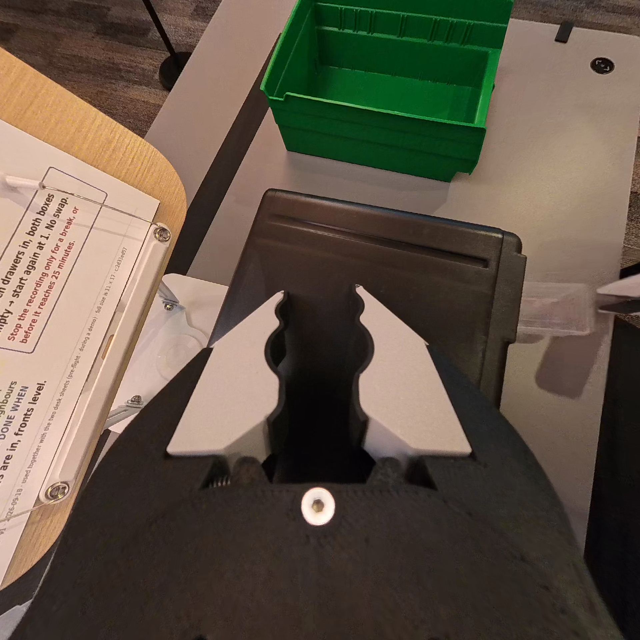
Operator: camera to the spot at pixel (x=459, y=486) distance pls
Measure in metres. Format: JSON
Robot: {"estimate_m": 0.056}
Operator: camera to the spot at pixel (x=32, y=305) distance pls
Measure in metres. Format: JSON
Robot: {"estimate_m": 0.180}
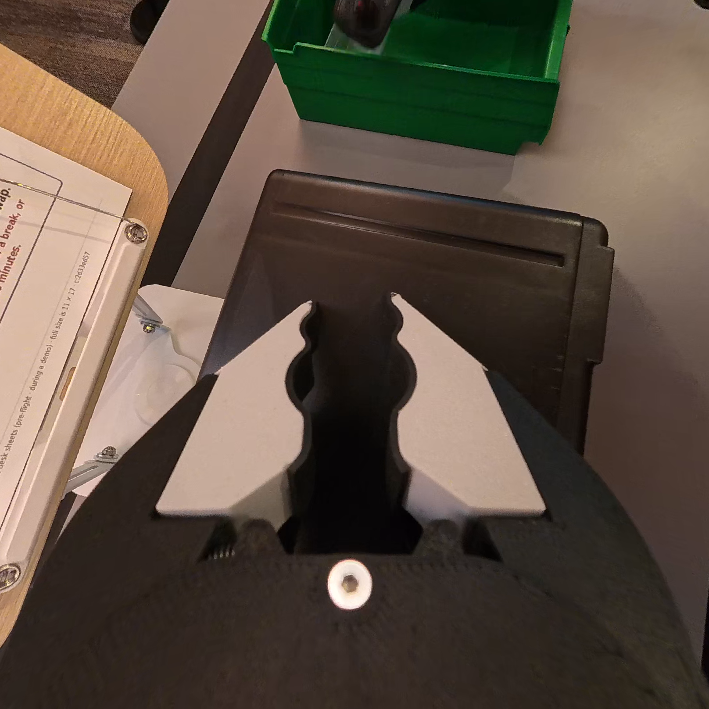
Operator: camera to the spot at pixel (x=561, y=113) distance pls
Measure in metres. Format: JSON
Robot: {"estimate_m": 0.403}
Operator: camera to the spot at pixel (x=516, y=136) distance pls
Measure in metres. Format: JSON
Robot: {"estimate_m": 0.369}
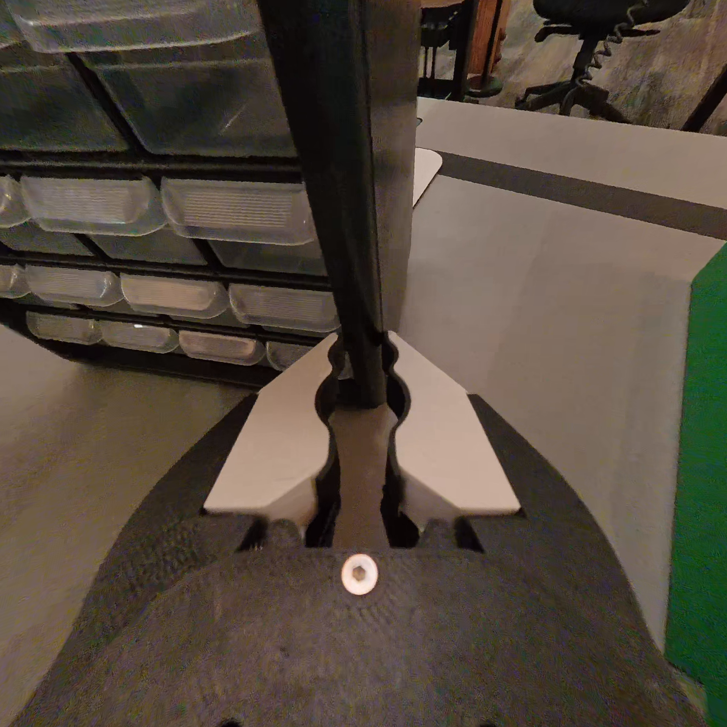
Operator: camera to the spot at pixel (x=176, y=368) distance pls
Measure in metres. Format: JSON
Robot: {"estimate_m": 0.227}
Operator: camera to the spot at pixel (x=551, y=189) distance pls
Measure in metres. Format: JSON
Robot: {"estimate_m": 0.323}
